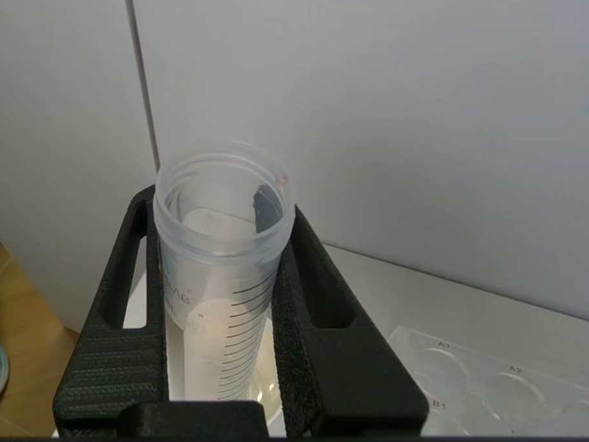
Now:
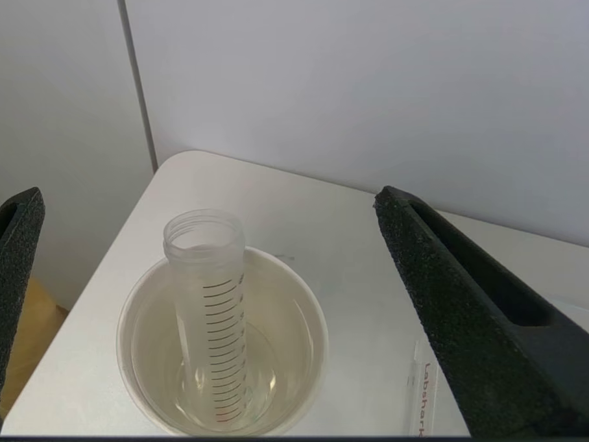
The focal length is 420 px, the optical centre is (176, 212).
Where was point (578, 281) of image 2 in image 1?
[490, 322]
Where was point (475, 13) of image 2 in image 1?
[399, 137]
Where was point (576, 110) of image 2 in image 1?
[475, 202]
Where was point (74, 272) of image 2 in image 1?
[86, 297]
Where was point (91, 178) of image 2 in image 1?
[110, 221]
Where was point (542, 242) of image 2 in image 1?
[467, 291]
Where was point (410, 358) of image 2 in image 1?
hidden
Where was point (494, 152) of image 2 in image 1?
[426, 225]
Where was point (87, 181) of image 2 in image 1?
[105, 224]
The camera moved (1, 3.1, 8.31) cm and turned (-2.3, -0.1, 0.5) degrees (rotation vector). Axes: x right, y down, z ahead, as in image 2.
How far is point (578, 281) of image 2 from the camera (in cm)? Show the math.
Same point in image 1: (490, 322)
Lens distortion: small
With the camera's turn undone = (490, 322) rotated by (2.3, 0.1, -0.5) degrees = (489, 302)
Parallax in x = 489 − 578 = -89 px
Pixels from centre = 489 − 176 = 313 px
Depth = (focal length × move right − pixels from centre × move ahead) / parallax = (420 × 1 − 313 × 8.31) / (-89) = (420 − 2601.03) / (-89) = -2181.03 / (-89) = 24.5 cm
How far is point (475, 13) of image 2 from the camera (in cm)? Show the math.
Same point in image 1: (399, 137)
Lens distortion: small
With the camera's turn undone = (399, 137) rotated by (2.3, 0.1, -0.5) degrees = (401, 117)
Parallax in y = 117 − 13 = 104 px
Pixels from centre = 117 − 212 = -95 px
Depth = (focal length × move down − pixels from centre × move ahead) / parallax = (420 × 3.1 − (-95) × 8.31) / 104 = (1302 − (-789.45)) / 104 = 2091.45 / 104 = 20.1 cm
